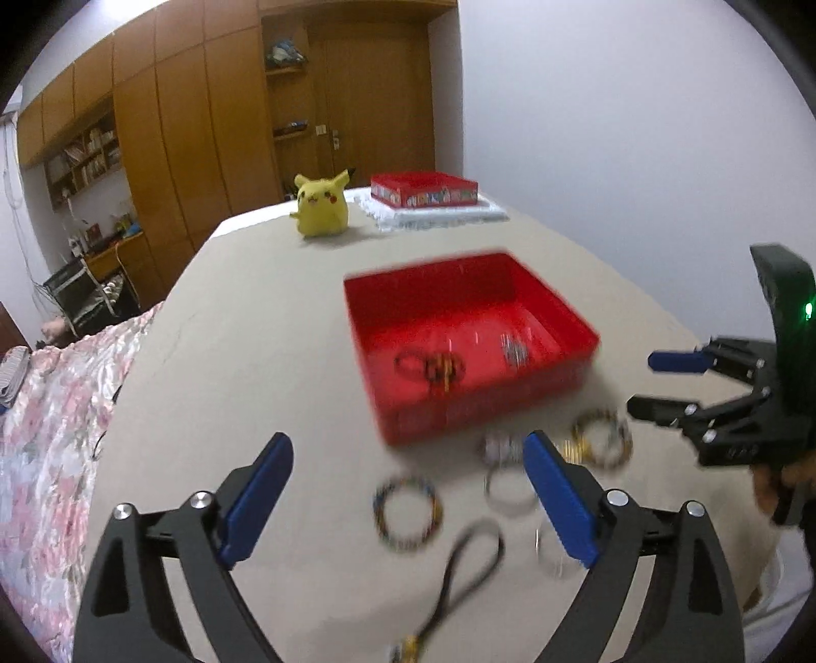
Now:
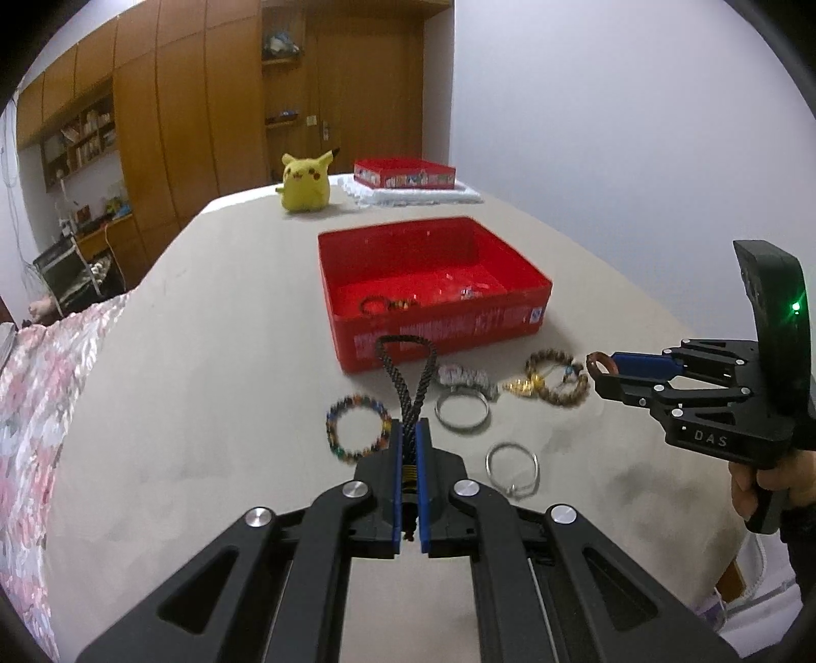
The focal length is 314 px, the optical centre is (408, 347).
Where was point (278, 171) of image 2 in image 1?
[290, 185]
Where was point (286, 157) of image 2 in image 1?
[299, 178]
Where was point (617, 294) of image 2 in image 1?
[655, 326]
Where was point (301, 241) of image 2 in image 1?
[321, 274]
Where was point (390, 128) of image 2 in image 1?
[402, 134]
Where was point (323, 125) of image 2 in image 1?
[333, 134]
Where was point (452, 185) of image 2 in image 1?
[475, 201]
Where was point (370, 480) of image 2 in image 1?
on the gripper
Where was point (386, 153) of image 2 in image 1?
[400, 162]
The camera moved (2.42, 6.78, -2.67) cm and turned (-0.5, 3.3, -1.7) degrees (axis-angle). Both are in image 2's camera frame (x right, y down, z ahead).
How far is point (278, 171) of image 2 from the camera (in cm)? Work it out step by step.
Same point in image 1: (290, 185)
Lens distortion: too large to triangulate
Depth ≈ 195.6 cm
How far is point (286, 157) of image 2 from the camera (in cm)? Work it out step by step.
Same point in image 1: (299, 178)
Lens distortion: too large to triangulate
Depth ≈ 64.8 cm
